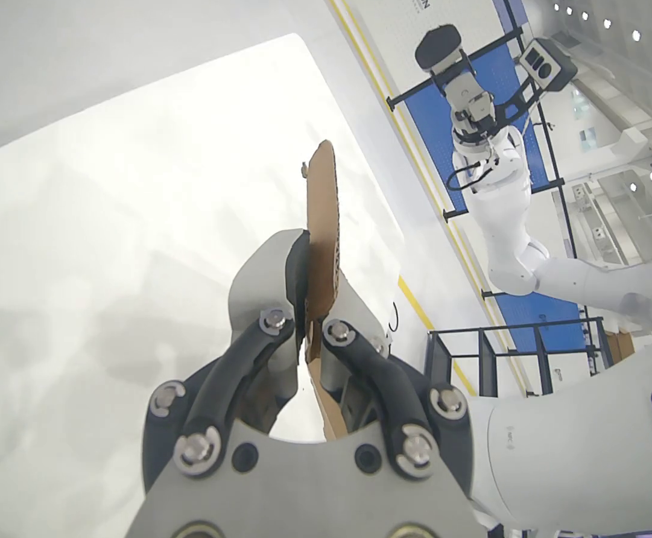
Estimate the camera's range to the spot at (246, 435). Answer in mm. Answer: approximately 64 mm
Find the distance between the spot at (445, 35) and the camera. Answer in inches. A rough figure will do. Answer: approximately 14 in
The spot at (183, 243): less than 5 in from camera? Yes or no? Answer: no
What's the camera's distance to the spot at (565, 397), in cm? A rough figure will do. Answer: approximately 48 cm
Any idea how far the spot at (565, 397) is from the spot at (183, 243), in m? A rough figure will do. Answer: approximately 0.63 m
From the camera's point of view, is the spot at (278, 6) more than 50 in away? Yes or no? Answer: yes
